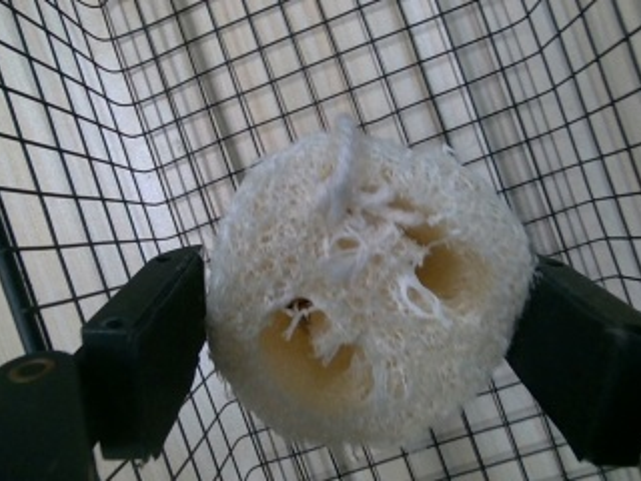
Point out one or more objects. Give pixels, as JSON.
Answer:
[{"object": "black wire basket", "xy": [45, 121]}]

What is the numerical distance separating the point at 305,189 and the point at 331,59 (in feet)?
0.359

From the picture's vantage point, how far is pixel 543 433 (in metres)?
0.157

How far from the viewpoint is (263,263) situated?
6.6cm

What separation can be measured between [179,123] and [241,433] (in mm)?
121

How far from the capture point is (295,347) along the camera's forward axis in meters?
0.072

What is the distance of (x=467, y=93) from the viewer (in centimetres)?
15.4

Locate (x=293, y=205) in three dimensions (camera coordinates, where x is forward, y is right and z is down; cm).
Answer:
(6.5, -0.4, -0.5)

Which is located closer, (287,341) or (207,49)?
(287,341)

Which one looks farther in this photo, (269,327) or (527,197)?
(527,197)

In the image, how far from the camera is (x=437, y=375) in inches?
2.83

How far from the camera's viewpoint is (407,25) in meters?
0.155

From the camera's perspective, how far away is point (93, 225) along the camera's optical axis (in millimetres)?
166

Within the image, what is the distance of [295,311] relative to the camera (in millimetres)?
69

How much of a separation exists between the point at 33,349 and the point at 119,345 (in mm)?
38

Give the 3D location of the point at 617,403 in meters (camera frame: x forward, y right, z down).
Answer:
(0.063, 0.043, 0.023)

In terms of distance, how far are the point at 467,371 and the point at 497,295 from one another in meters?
0.014
